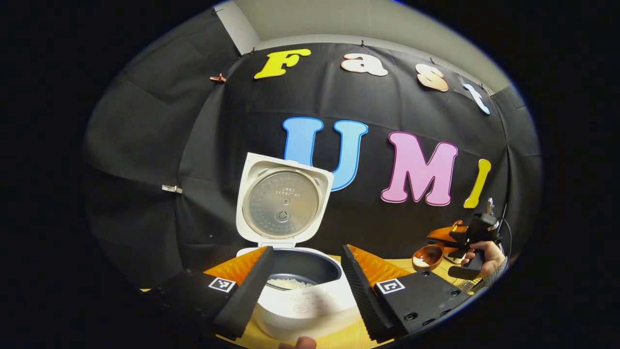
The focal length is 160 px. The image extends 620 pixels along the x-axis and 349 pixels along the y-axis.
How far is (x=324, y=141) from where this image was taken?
576mm

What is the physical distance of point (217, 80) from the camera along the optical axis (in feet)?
2.05

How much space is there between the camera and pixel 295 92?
0.61 meters

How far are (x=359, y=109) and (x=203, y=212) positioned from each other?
0.88 m

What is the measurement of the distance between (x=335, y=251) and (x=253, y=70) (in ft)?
3.98

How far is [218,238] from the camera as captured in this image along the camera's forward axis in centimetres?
63.9

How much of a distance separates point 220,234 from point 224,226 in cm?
5.9

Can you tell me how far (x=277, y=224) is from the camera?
400 millimetres

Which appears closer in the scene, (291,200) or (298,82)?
(291,200)

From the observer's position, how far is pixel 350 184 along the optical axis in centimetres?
56.1

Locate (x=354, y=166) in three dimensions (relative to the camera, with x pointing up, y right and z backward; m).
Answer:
(0.048, 0.168, -0.555)

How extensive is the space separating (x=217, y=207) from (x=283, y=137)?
1.608 ft

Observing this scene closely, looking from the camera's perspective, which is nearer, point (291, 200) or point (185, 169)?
point (291, 200)

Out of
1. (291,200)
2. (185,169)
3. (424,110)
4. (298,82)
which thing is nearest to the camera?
(291,200)

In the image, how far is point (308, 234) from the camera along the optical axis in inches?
17.95

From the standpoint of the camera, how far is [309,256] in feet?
1.24

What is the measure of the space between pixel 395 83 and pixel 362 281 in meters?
0.82

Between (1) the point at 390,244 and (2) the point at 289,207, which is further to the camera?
(1) the point at 390,244

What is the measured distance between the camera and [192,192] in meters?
0.57

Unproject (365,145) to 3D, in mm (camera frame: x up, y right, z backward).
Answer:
(140, 211, -546)

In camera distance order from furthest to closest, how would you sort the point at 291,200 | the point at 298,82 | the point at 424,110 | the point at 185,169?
the point at 298,82
the point at 185,169
the point at 424,110
the point at 291,200

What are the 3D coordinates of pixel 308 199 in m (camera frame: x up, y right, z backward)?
(-0.071, -0.002, -0.432)

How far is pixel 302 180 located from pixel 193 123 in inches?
26.27
